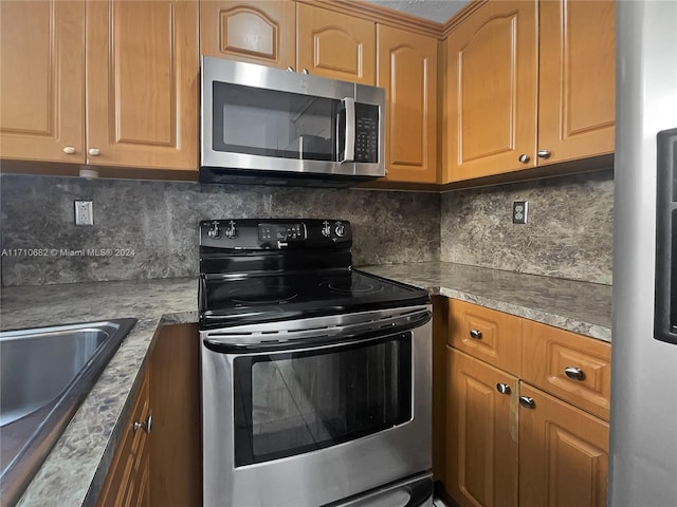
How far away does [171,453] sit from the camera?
1.07 m

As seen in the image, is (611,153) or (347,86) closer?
(611,153)

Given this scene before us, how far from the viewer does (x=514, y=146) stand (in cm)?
138

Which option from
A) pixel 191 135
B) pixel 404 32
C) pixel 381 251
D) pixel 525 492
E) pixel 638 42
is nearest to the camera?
pixel 638 42

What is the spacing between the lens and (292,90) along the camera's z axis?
133cm

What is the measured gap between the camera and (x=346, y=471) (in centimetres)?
117

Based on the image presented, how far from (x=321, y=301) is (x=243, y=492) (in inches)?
23.7

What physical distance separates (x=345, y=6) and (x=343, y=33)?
0.11 metres

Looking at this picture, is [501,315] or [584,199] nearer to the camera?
[501,315]

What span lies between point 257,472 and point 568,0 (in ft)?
5.92

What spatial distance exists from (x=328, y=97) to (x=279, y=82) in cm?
20

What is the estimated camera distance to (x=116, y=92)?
122 cm

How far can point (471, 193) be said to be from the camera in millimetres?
1950

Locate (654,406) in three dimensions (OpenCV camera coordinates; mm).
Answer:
(551, 267, 617)

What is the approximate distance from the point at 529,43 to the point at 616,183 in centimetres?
91

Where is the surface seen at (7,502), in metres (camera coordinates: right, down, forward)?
(-0.32, 0.24, 0.34)

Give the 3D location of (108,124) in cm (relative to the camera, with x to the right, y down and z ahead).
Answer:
(-79, -44, 121)

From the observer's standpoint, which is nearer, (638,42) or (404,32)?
(638,42)

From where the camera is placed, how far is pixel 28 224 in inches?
54.4

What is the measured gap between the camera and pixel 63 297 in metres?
1.20

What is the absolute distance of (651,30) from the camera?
60 cm

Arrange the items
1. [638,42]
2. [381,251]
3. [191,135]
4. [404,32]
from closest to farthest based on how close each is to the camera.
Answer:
1. [638,42]
2. [191,135]
3. [404,32]
4. [381,251]

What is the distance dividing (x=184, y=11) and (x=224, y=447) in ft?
4.87
